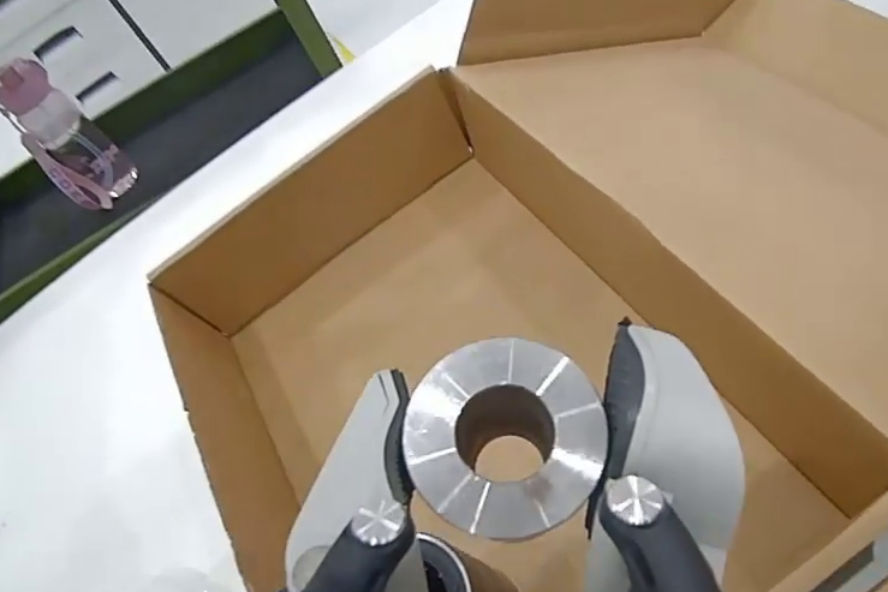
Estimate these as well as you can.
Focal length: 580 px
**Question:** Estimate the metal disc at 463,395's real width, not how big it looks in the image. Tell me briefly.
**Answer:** 3.8 centimeters or so.

